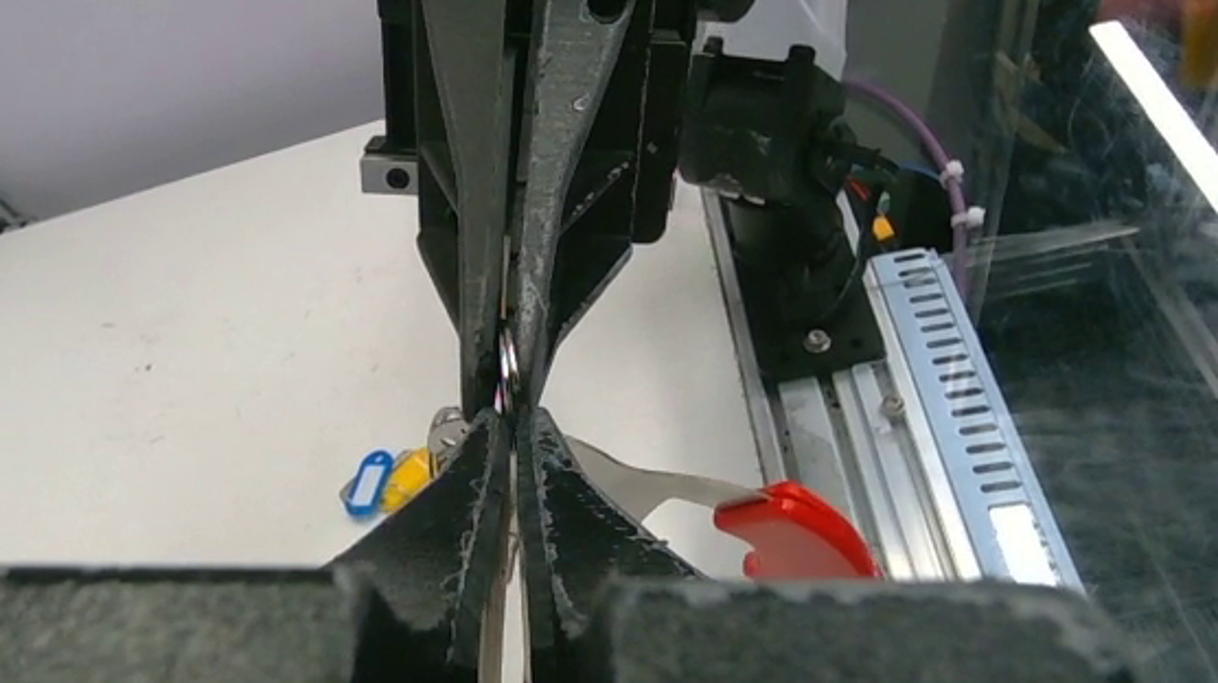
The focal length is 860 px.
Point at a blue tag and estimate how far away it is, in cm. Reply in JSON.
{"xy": [369, 487], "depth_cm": 53.2}
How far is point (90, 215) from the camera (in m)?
0.823
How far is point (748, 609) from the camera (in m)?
0.033
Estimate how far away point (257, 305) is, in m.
0.669
